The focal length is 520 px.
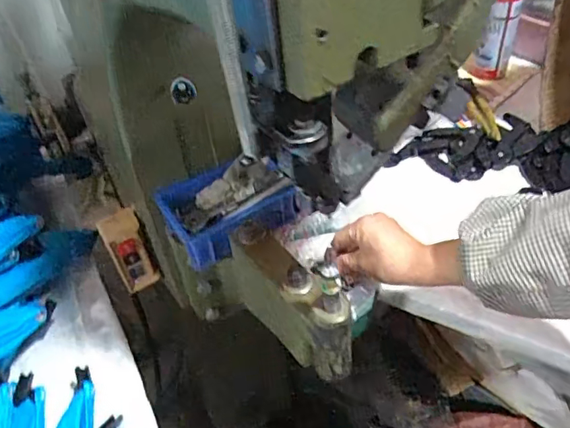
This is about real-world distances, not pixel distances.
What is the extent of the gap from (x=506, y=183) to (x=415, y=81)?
54.0cm

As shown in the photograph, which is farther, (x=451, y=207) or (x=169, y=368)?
(x=169, y=368)

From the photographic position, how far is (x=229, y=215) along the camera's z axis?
594 millimetres

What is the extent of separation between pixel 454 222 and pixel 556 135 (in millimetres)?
203

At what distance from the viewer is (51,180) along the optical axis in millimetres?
798

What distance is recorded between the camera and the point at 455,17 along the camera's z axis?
0.31m

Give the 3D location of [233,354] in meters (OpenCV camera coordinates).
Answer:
(-0.115, 0.312, 1.163)

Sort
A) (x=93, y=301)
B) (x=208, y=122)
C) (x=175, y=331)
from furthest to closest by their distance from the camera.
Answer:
(x=175, y=331), (x=93, y=301), (x=208, y=122)

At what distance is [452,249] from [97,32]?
1.278ft

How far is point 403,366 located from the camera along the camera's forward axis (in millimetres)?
1214

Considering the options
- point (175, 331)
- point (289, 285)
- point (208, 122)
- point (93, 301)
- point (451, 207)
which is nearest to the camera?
point (289, 285)

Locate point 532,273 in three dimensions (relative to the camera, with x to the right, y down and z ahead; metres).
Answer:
(0.200, 0.048, 0.423)

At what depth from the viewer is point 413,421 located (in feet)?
3.93

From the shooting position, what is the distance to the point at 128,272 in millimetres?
693

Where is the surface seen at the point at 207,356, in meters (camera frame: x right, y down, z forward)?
(-0.170, 0.313, 1.146)

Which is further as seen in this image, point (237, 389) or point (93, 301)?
point (237, 389)

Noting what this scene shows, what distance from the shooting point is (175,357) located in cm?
112.3

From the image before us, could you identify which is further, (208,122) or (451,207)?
(451,207)

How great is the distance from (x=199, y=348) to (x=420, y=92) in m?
0.92

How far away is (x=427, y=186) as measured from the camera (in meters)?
0.79

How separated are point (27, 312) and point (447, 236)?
0.60 metres

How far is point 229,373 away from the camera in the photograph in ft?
3.83

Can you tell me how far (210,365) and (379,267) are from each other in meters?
0.73
